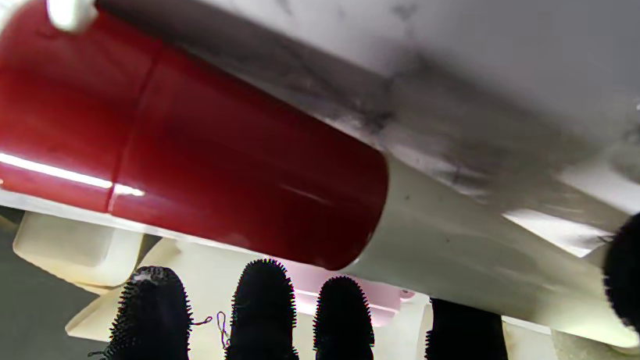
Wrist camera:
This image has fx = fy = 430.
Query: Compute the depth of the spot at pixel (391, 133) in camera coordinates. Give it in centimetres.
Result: 10.1 cm
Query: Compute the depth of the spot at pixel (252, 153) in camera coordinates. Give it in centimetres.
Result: 6.7 cm
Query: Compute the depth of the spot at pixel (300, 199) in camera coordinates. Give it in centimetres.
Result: 7.0 cm
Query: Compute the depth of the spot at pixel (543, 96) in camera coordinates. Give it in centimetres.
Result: 7.3 cm
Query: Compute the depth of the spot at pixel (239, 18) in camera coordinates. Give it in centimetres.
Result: 7.3 cm
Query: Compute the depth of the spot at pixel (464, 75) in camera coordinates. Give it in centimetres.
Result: 7.3 cm
